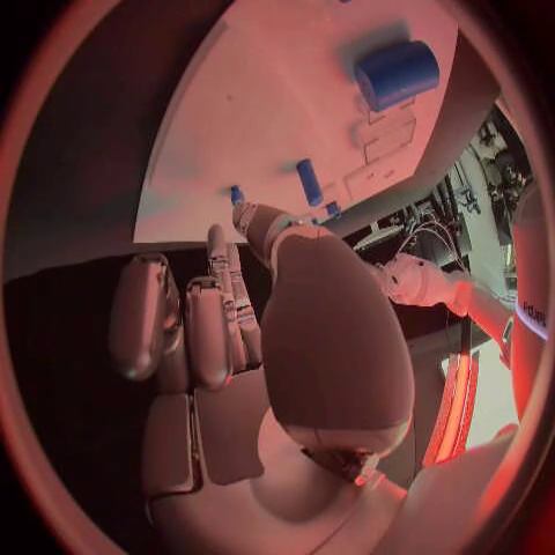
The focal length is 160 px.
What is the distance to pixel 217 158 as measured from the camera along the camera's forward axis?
107 mm

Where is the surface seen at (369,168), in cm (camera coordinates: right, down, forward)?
(14.2, -12.8, 18.2)

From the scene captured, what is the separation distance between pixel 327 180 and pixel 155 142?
0.678 ft

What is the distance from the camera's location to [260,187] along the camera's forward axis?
0.540ft

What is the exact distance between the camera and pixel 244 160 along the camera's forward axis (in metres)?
0.12

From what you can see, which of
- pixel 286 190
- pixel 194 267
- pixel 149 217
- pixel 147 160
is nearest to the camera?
pixel 147 160

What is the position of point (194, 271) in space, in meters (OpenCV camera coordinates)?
(-0.155, -0.009, 0.282)

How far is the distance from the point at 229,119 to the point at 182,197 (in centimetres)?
7.8

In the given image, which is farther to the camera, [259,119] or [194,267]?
[194,267]

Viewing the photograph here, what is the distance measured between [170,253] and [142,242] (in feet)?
0.25

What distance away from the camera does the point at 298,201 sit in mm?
230

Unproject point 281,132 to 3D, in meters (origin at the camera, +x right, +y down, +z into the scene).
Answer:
(0.007, -0.095, 0.106)

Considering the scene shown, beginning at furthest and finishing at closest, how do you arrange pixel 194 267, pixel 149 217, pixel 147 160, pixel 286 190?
pixel 194 267 > pixel 286 190 > pixel 149 217 > pixel 147 160

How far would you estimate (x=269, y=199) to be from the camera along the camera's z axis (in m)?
0.20

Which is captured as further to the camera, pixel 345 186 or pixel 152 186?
pixel 345 186

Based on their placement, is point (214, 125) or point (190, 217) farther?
point (190, 217)

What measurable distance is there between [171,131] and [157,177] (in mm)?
38

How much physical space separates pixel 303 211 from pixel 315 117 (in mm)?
170

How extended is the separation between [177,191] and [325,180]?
18.7cm

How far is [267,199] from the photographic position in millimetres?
194

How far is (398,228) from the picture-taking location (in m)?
1.22

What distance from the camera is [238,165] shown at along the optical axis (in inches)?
4.85

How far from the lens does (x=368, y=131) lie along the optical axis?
11.2 cm
